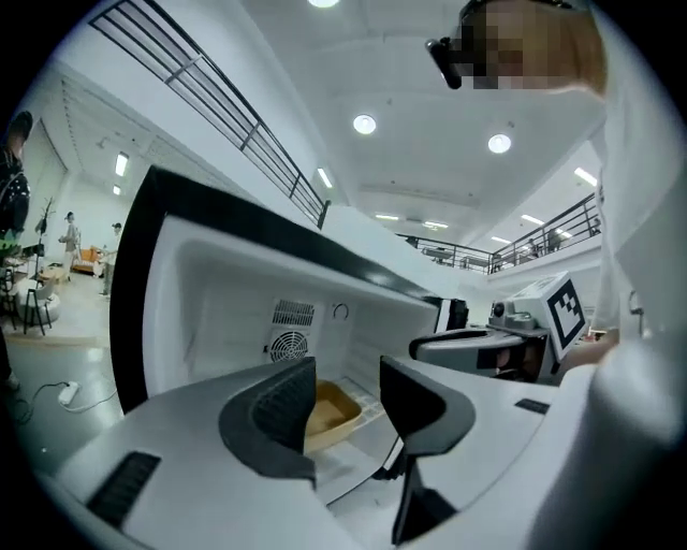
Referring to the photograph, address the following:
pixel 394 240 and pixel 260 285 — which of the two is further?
pixel 394 240

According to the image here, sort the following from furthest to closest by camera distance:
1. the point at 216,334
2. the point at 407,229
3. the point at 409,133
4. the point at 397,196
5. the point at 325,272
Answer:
the point at 407,229 → the point at 397,196 → the point at 409,133 → the point at 216,334 → the point at 325,272

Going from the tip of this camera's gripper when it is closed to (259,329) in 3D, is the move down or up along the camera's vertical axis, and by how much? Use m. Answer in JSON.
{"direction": "down", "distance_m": 0.045}

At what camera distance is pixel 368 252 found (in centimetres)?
400.2

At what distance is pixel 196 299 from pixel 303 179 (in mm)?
3953

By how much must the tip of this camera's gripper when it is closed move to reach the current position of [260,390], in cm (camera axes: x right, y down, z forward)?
(-4.3, -0.7, -5.7)

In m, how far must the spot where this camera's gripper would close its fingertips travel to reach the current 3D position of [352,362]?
0.343

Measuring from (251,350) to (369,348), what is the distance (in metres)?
0.267

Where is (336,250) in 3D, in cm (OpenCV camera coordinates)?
(-0.8, -2.0, 12.3)

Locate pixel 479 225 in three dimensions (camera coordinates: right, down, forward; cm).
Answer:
(472.4, -186.3, 466.9)

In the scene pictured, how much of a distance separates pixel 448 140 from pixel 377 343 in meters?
4.502

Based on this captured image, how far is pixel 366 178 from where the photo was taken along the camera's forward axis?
4593 millimetres

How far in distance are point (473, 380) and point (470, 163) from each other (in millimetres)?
5068

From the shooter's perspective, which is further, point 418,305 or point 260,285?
point 260,285

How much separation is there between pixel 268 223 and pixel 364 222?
14.294ft

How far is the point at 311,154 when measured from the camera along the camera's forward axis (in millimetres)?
3426

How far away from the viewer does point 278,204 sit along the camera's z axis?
2818mm

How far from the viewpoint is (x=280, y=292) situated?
0.302 m

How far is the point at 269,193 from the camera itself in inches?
100.40

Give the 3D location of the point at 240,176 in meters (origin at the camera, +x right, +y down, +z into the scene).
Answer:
(-1.570, -1.499, 1.930)

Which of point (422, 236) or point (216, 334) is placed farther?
point (422, 236)

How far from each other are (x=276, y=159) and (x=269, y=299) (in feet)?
11.195

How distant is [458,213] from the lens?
4.606 metres

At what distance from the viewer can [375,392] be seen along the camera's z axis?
0.336 metres

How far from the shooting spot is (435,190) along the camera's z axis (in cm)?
424.2

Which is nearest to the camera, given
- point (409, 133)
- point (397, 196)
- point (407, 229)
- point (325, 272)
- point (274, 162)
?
point (325, 272)

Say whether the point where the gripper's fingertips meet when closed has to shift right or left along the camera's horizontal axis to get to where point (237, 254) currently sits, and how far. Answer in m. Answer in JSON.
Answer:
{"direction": "left", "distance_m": 0.070}
